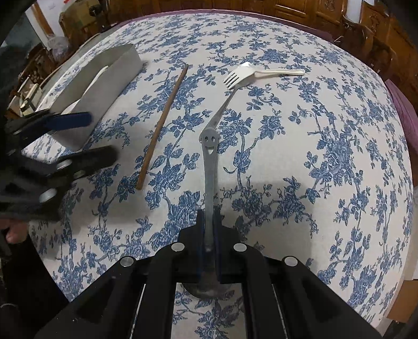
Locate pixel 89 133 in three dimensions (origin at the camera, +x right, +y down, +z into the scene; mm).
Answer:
(-181, -57, 195)

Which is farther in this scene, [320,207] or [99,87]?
[99,87]

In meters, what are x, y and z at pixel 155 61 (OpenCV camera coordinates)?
(-0.101, -0.209, 0.252)

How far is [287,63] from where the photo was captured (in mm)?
220

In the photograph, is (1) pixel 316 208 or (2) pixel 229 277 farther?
(1) pixel 316 208

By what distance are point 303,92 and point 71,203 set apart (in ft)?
1.184

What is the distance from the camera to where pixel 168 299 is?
48 mm

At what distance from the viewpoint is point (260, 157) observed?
6.27 inches

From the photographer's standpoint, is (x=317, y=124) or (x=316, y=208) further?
(x=317, y=124)

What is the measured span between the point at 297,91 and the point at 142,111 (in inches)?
8.70

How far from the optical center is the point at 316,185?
14.2 cm

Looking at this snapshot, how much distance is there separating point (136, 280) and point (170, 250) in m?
0.024

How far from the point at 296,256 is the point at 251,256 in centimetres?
8.6

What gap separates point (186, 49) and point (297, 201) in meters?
0.321

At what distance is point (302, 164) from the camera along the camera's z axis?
15.2cm

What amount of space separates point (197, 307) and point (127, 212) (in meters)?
0.118

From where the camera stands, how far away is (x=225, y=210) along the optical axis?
0.471ft

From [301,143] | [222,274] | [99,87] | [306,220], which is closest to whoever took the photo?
[222,274]

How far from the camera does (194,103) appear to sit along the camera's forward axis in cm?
19.4

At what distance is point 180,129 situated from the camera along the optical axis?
0.181m

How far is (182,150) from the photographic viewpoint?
17.0 cm

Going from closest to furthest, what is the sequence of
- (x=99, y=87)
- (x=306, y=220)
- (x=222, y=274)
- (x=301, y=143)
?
(x=222, y=274)
(x=306, y=220)
(x=301, y=143)
(x=99, y=87)

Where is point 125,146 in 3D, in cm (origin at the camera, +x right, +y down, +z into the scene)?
(-10.3, -2.9, 18.1)
